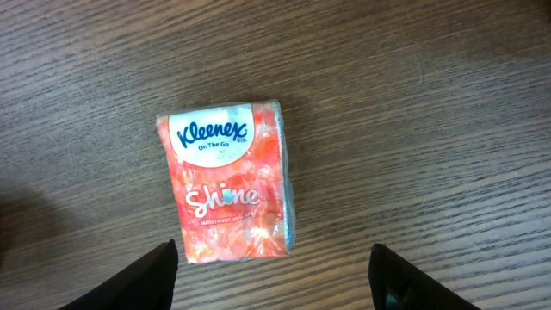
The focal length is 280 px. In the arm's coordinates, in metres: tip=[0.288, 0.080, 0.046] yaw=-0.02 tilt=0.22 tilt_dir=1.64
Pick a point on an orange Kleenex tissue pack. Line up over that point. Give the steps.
Orange Kleenex tissue pack: at (229, 180)
Spot straight below the gripper: (274, 215)
Error right in the picture ≈ -0.020 m
Error up in the picture ≈ 0.018 m
Picture right, in the arm's axes = (cos(yaw), sin(yaw)) = (cos(-0.02), sin(-0.02)) = (1.000, -0.020)
Picture up, in the arm's axes = (-sin(yaw), cos(yaw)) = (0.020, 1.000)
Move = error right × picture right + error up × picture up = -0.020 × (1.000, -0.020) + 0.018 × (0.020, 1.000) = (-0.020, 0.018) m
Goal = tip + move = (0.288, 0.080) + (-0.020, 0.018) = (0.268, 0.098) m
Distance to move = √((-0.020)² + 0.018²) = 0.027 m
Already lined up (within 0.02 m)? 0.027 ≥ 0.02, so no
